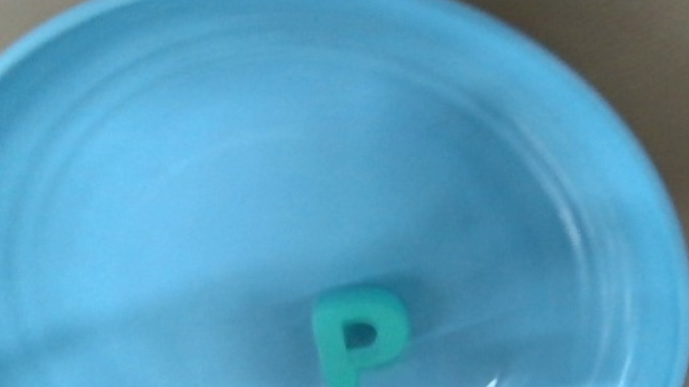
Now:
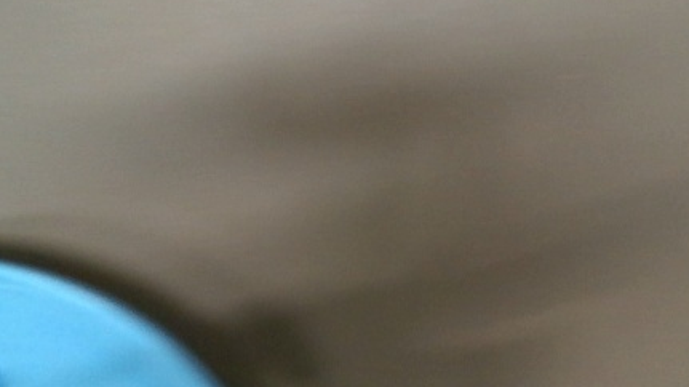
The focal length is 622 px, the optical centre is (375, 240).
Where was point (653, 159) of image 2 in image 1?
out of view
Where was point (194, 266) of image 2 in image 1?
[601, 1]
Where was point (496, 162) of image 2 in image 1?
out of view
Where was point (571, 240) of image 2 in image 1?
out of view
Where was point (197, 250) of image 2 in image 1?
out of view
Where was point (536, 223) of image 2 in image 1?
out of view
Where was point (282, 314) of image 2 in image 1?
out of view
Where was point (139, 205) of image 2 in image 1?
out of view
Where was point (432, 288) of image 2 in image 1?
out of view
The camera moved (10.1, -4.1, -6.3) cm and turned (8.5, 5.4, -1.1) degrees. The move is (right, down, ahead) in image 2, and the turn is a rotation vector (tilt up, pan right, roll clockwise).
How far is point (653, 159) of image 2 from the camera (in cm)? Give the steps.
In image 1: out of view, so can't triangulate
Estimated depth: about 21.1 cm
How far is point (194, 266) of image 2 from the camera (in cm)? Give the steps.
In image 1: (601, 1)
Lens distortion: small
Without the rotation = (601, 1) rotated by (-8.5, -5.4, 1.1) degrees = (532, 111)
Parallax in x = 532 - 194 = 338 px
Pixels from centre = 532 - 375 = 157 px
Depth = (focal length * move right - pixels from centre * move ahead) / parallax = (622 * 10.1 - 157 * (-6.3)) / 338 = (6282.2 - (-989.1)) / 338 = 7271.3 / 338 = 21.5 cm
